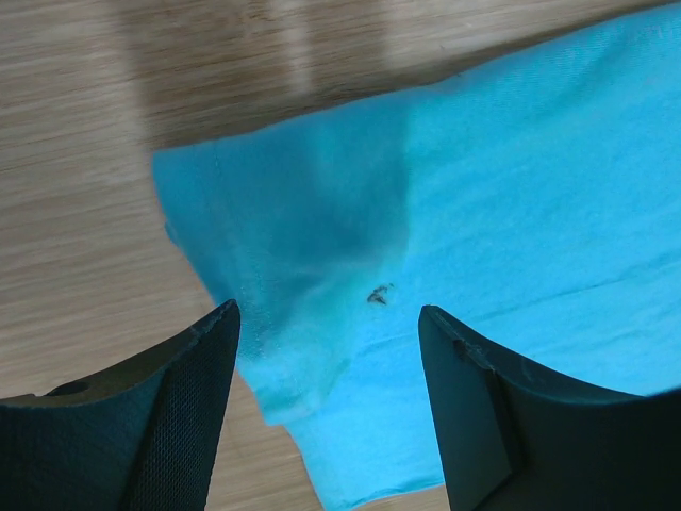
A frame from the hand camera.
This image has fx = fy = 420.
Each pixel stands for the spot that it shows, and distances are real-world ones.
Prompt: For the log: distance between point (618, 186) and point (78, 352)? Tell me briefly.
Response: About 9.1 inches.

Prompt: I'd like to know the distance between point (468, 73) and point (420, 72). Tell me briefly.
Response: Roughly 0.6 inches in a straight line.

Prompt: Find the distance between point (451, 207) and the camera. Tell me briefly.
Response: Around 6.2 inches.

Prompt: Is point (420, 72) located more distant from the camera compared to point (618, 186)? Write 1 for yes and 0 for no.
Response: 0

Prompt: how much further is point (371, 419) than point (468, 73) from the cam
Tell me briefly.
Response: Around 4.7 inches deeper.

